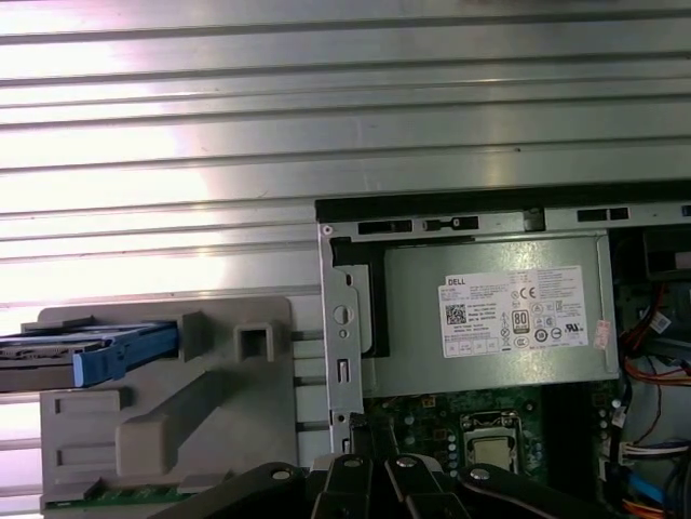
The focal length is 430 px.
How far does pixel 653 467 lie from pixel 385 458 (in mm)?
329

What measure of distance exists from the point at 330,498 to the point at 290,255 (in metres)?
0.30

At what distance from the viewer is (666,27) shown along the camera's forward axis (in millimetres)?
393

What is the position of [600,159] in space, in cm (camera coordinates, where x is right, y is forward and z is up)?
(23.4, 38.9, 9.7)

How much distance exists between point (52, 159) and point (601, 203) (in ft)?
1.41

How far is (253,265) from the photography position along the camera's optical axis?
0.38 metres

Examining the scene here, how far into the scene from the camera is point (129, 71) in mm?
381

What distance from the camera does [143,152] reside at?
14.93 inches

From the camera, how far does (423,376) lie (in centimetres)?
21.9

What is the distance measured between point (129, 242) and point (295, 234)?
148 mm

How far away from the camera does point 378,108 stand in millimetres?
386

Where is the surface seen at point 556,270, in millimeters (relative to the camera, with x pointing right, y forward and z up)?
(110, 223, -3)

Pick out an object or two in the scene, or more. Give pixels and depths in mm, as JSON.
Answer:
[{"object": "blue-edged slab", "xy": [92, 355], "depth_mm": 216}]

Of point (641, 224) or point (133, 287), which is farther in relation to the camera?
point (133, 287)

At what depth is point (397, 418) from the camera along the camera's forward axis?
1.167 ft

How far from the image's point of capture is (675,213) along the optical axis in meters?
0.22

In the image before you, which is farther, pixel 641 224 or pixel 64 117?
pixel 64 117
